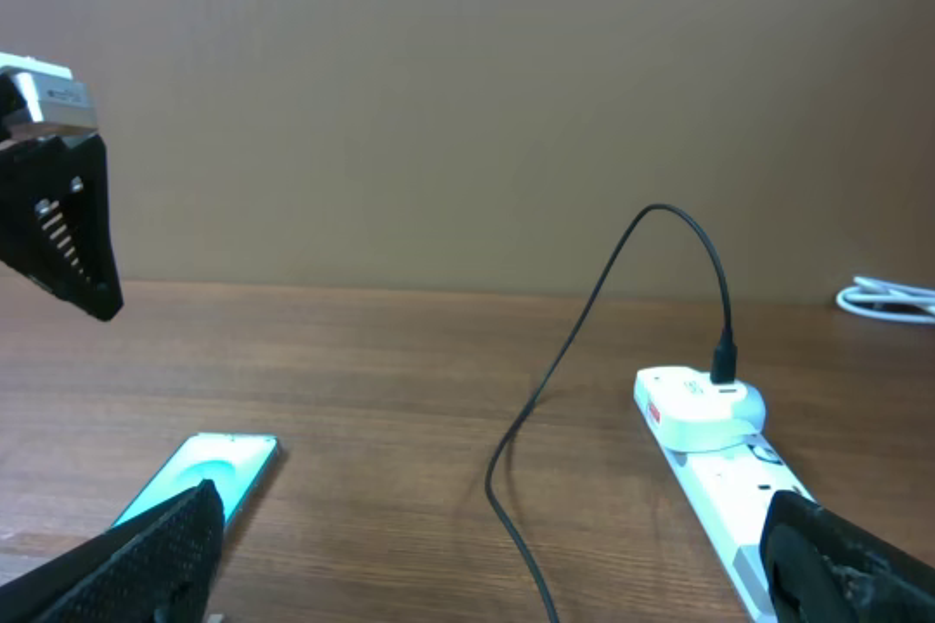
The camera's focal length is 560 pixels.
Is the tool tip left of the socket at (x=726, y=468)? yep
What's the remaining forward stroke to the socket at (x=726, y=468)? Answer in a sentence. Measured along the approach axis, the fingertips are short of the socket at (x=726, y=468) by 19.9 centimetres.
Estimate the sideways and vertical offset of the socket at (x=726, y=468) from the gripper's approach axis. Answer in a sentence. The sideways and vertical offset from the gripper's axis to the socket at (x=726, y=468) is 14.1 centimetres to the right and 15.8 centimetres down.
